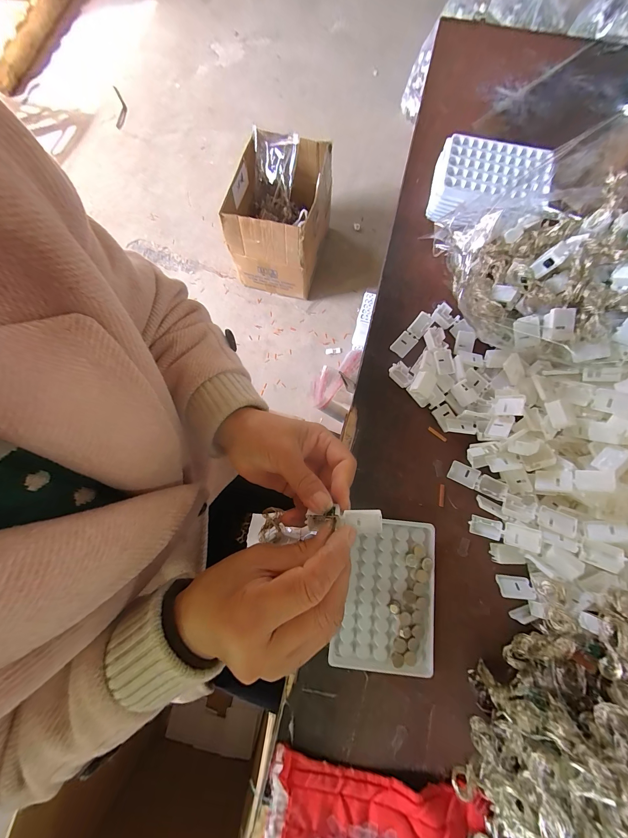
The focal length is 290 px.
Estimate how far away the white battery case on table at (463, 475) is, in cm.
29.6
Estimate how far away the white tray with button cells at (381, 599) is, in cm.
27.3
